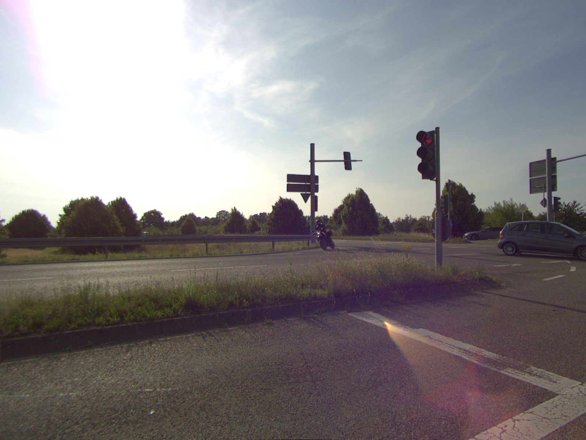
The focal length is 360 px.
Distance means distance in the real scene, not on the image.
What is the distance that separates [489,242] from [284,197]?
170ft

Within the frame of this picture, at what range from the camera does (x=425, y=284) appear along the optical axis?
24.8 feet

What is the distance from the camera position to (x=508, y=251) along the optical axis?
1705 cm

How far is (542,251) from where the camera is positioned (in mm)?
16665

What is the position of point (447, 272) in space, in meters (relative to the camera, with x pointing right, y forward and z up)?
(3.74, 8.62, -1.21)

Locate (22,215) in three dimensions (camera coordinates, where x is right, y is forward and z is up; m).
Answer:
(-52.81, 71.65, 0.89)

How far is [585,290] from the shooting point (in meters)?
7.79

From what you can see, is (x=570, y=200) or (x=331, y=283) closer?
(x=331, y=283)

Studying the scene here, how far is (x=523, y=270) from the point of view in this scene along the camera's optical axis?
10808 mm

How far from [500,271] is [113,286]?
10.3 meters

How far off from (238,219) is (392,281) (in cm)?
7139

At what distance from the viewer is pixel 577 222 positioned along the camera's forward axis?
64975 millimetres

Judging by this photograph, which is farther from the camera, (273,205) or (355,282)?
(273,205)

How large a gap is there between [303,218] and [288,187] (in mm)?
40915

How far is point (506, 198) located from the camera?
225 ft

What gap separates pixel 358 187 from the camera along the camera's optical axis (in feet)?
190

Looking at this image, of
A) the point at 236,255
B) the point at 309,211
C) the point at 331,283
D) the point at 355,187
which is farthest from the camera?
the point at 355,187

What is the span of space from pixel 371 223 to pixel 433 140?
4795cm

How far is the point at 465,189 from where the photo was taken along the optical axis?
47582 millimetres

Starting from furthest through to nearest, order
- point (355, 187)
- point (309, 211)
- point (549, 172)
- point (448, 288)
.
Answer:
point (355, 187) → point (549, 172) → point (309, 211) → point (448, 288)

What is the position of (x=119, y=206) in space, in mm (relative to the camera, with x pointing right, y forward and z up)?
(-26547, 55902, 2027)

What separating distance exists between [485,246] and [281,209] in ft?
156

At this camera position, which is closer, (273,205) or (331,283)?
(331,283)
